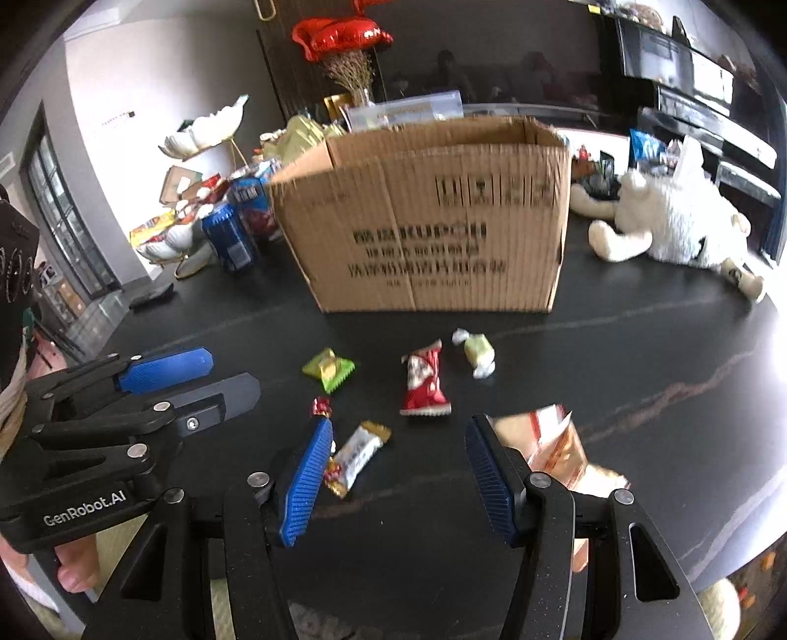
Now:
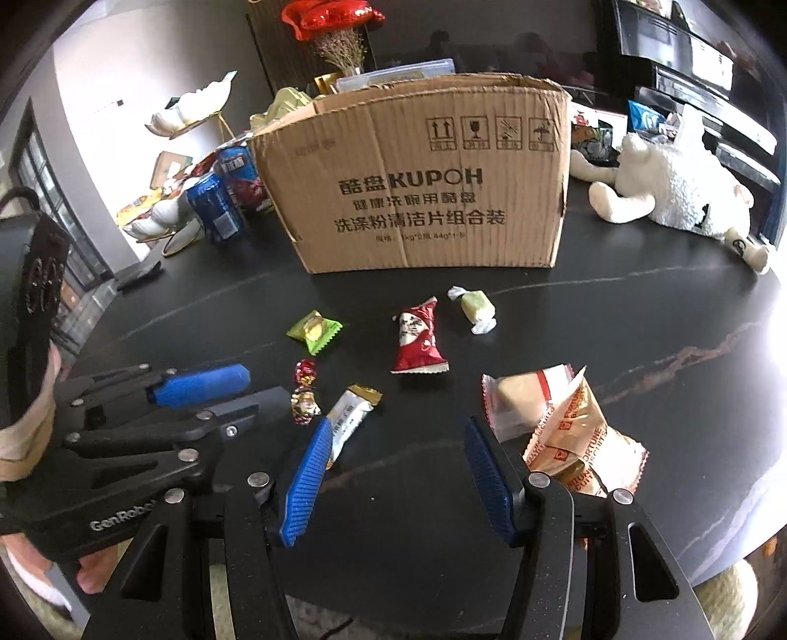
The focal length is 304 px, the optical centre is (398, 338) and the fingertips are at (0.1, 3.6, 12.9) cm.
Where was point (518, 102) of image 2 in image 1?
[521, 161]
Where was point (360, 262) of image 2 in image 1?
[371, 304]
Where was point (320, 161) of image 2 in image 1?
[335, 212]
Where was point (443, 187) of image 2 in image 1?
[450, 239]
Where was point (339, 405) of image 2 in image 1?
[352, 440]
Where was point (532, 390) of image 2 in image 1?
[524, 429]
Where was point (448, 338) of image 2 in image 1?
[451, 381]
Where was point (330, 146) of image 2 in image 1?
[345, 199]
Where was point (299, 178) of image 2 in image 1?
[316, 227]
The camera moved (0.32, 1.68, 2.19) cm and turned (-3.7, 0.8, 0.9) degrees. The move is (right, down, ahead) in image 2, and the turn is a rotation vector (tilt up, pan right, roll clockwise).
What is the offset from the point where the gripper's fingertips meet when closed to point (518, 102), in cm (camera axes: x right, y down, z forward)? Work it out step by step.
In image 1: (521, 161)
Lens distortion: too large to triangulate
Depth by eye ≈ 12.8 cm
Right of the camera ≈ 7.1 cm
Down from the camera ≈ -13.9 cm
Offset = (right, down, depth) - fingertips = (7.1, -13.9, 12.8) - (0.1, 3.6, 12.9) = (7.0, -17.5, -0.1) cm
If I closed now, would that point be between the fingertips? no
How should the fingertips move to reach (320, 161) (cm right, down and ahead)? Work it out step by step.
In image 1: (335, 212)
Lens distortion: too large to triangulate
Depth by eye ≈ 18.4 cm
Right of the camera ≈ -5.5 cm
Down from the camera ≈ -12.6 cm
Offset = (right, down, depth) - fingertips = (-5.5, -12.6, 18.4) - (0.1, 3.6, 12.9) = (-5.6, -16.2, 5.5) cm
If I closed now, would that point be between the fingertips? no
